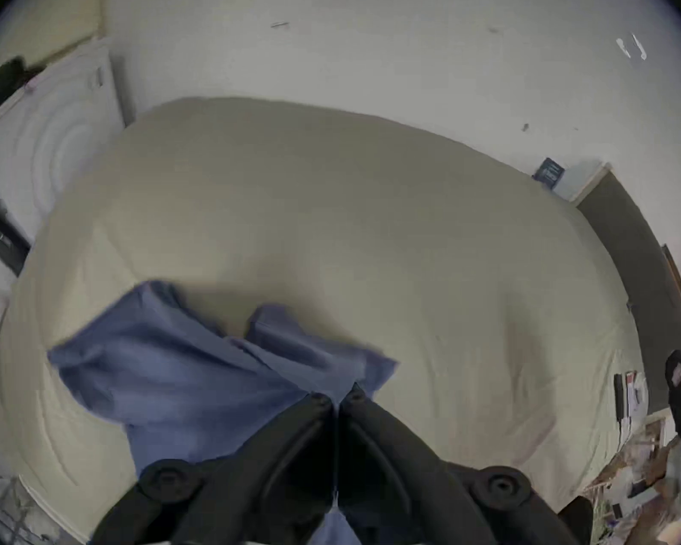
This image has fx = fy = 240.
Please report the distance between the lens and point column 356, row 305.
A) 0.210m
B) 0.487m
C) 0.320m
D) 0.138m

C

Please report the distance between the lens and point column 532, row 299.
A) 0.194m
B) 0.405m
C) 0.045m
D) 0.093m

B

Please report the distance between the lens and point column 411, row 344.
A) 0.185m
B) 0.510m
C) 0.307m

C

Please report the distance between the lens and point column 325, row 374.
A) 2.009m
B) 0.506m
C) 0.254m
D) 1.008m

C

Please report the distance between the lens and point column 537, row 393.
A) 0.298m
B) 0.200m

A

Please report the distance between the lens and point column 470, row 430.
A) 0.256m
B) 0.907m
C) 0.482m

A

